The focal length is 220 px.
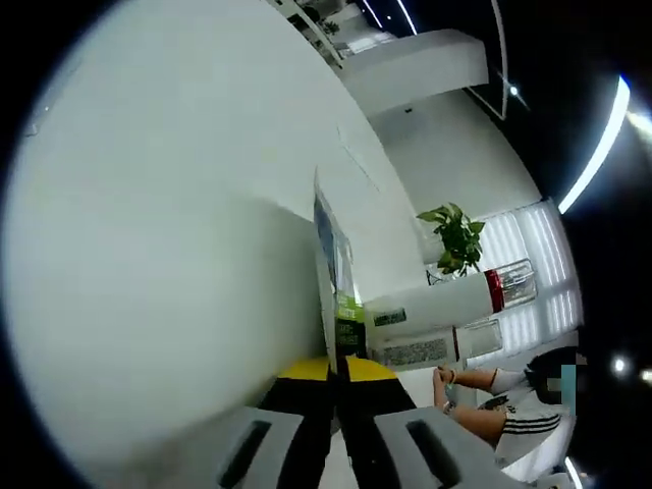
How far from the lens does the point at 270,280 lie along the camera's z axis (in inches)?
4.53

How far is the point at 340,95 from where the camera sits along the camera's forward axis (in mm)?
505

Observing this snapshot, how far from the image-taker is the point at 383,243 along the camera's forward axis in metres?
0.36

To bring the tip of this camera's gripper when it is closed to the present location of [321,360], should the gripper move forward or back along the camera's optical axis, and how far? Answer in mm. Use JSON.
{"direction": "back", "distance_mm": 21}

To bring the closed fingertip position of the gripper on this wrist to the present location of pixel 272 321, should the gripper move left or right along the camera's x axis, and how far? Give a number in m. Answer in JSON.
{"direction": "left", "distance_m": 0.031}

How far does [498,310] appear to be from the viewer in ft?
0.43

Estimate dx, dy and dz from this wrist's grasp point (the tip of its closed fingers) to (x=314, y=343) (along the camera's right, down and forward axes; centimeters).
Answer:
(-1.2, 0.5, 0.7)

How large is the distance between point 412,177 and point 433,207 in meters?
0.52

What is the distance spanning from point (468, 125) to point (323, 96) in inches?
130.31

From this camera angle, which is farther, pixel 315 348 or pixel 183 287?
pixel 315 348

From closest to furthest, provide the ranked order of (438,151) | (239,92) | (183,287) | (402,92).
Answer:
(183,287), (239,92), (402,92), (438,151)

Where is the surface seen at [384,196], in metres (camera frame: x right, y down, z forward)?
(0.122, -0.157, 0.521)

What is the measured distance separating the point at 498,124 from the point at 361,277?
12.027ft

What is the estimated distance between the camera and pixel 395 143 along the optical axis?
9.251 feet

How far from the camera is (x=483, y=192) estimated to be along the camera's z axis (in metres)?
2.15

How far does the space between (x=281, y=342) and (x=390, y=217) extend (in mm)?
450

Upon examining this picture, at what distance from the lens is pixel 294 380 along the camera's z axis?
3.16 inches

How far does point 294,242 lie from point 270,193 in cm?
3.8

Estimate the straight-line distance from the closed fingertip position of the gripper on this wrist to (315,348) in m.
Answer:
0.01

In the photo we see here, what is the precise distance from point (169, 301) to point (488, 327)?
0.20m

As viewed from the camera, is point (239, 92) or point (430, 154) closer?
point (239, 92)

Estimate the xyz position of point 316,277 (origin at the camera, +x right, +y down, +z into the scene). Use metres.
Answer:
(-0.015, 0.014, 0.157)

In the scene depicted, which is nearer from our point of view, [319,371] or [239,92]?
[319,371]

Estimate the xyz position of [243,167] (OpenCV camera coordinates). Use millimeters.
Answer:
(-57, -56, 116)

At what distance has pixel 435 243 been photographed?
1010 millimetres

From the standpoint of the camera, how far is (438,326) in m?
0.15

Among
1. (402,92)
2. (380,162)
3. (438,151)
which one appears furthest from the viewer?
(438,151)
